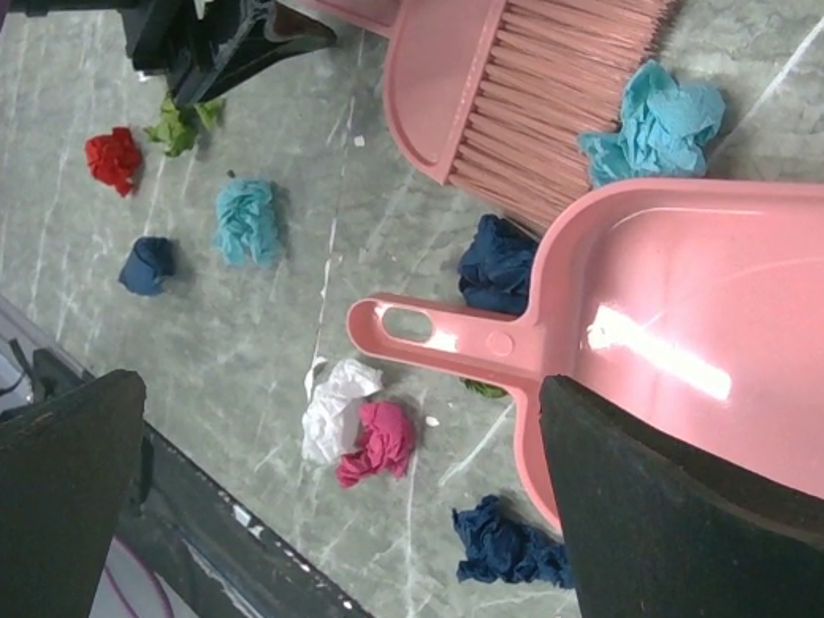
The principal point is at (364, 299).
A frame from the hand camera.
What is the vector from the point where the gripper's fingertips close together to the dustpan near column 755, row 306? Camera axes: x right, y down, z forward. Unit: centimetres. (13.8, -1.6, 8.2)
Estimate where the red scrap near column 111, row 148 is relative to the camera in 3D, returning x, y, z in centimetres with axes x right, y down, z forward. (-17.3, -10.4, 47.0)
